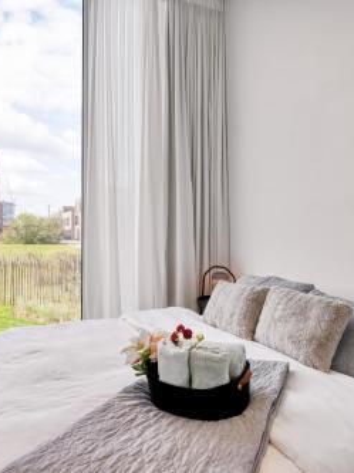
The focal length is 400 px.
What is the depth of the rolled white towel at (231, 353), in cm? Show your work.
Edge pixels: (204, 340), (241, 373)
Physical size ≈ 17.6 cm
Apparent size = √((241 − 204)² + (373 − 340)²) = 50 px
Distance = focal length × physical size ÷ apparent size = 400 × 17.6 ÷ 50 = 140.8 cm
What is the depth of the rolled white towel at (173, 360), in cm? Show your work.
Edge pixels: (170, 340), (170, 384)
Physical size ≈ 15.1 cm
Apparent size = 384 − 340 = 44 px
Distance = focal length × physical size ÷ apparent size = 400 × 15.1 ÷ 44 = 137.3 cm
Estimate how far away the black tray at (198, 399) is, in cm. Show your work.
Edge pixels: (148, 391), (250, 391)
Physical size ≈ 33.2 cm
Apparent size = 250 − 148 = 102 px
Distance = focal length × physical size ÷ apparent size = 400 × 33.2 ÷ 102 = 130.2 cm
